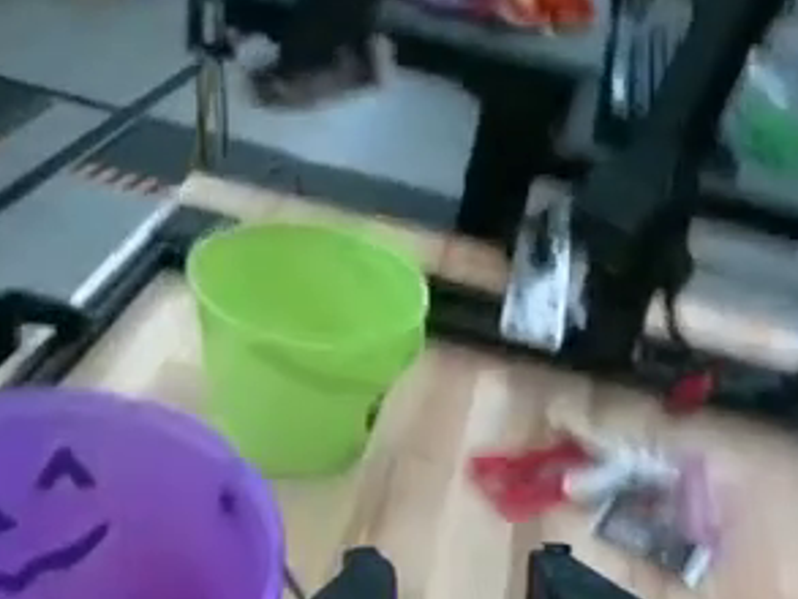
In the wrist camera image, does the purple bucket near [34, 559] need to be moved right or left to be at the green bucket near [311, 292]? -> right
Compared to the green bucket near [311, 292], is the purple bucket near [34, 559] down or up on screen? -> down
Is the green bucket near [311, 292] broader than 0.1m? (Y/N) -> Y
